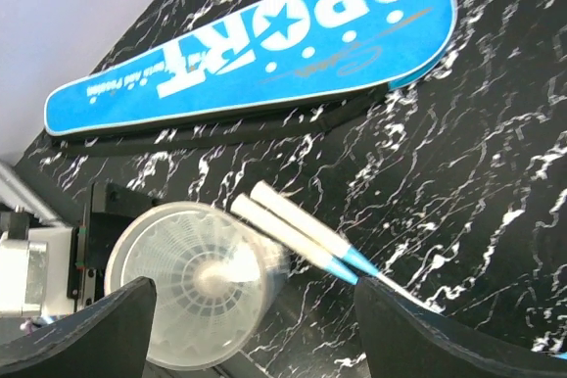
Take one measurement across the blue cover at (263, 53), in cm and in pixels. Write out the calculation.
Actual size ~ 65.2 cm
Opposite edges: (65, 84), (454, 25)
Size in the image = sqrt((454 - 65)**2 + (84 - 25)**2) = 393 px
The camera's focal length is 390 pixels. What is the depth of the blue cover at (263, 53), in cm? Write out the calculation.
Depth = focal length * actual size / size in the image = 390 * 65.2 / 393 = 64.7 cm
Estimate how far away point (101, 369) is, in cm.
10.2
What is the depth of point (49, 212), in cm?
65.5
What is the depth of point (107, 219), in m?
0.272
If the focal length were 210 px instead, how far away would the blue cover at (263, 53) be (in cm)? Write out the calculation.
Depth = focal length * actual size / size in the image = 210 * 65.2 / 393 = 34.8 cm
